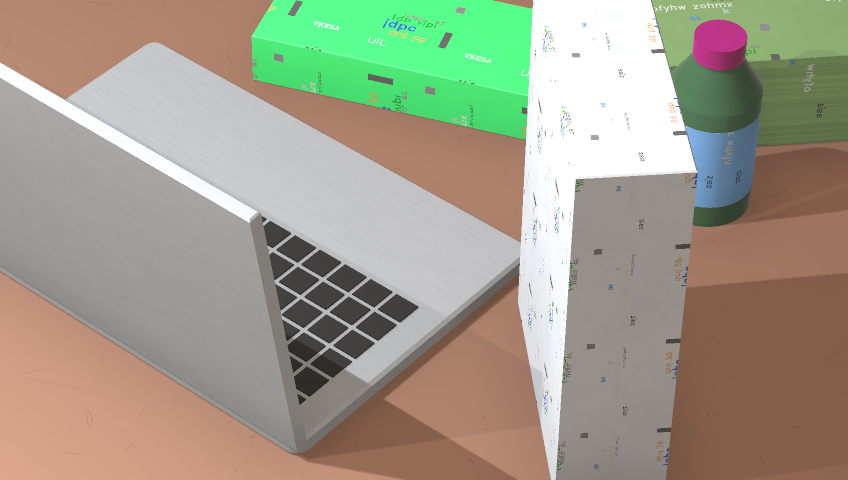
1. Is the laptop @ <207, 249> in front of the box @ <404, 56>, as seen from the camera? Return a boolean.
true
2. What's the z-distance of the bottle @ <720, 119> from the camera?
1.58 m
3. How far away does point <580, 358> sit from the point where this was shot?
1.41 m
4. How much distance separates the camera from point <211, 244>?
1.39 m
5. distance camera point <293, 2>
1.73 m
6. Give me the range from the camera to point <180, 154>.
1.66 m
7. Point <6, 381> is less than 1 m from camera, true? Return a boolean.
false
